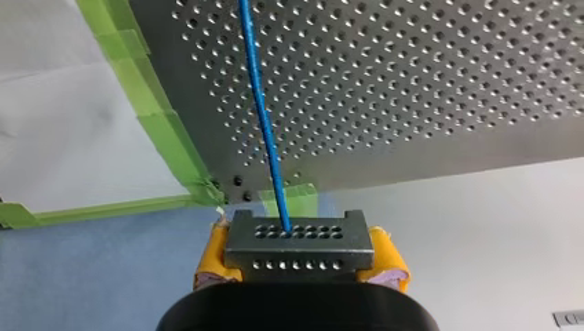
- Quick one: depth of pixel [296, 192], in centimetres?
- 50.8 centimetres.
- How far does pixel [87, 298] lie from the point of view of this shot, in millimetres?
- 703 millimetres.
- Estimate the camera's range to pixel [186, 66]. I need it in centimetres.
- 38.6 centimetres.
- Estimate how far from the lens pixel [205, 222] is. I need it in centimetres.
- 66.8 centimetres.
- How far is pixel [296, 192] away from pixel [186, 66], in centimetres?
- 20.1 centimetres.
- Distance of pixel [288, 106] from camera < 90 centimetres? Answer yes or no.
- Yes.
